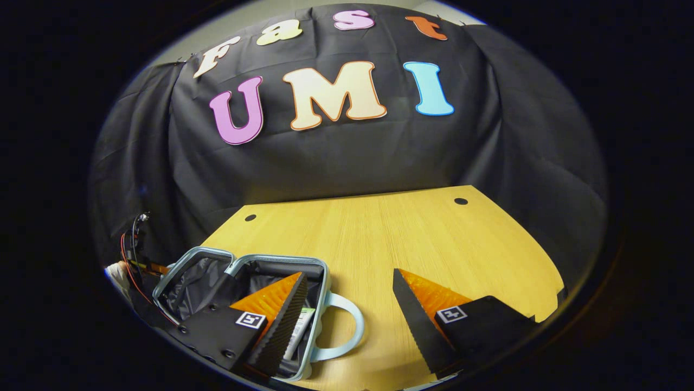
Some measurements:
Distance of the point at (357, 259) from the lens?
[a] 400 mm [b] 228 mm
[a]
What's the z-distance of the open suitcase at (238, 276) from the camera?
[a] 650 mm [b] 304 mm [c] 1390 mm
[b]
Depth to the wooden tabletop at (412, 238), please.
[a] 450 mm [b] 964 mm [c] 210 mm [d] 98 mm
[a]
Which is at a greater distance from the camera, the black cloth wall at (335, 157) or the point at (482, 246)?
[a] the point at (482, 246) [b] the black cloth wall at (335, 157)
[b]
What's the distance to the point at (364, 259) from the camera position?
[a] 245 mm [b] 648 mm [c] 398 mm
[c]
What's nearer the camera in this picture, the point at (473, 201) or the point at (235, 266)?
[a] the point at (473, 201) [b] the point at (235, 266)
[b]
How far off is the point at (475, 166) from whoever took this picture?
[a] 651 mm [b] 1834 mm [c] 1093 mm [d] 388 mm
[a]
Measure the straight-line distance from the point at (475, 166) to the point at (364, 259).
[a] 3388 mm [b] 1551 mm [c] 710 mm [d] 325 mm
[c]
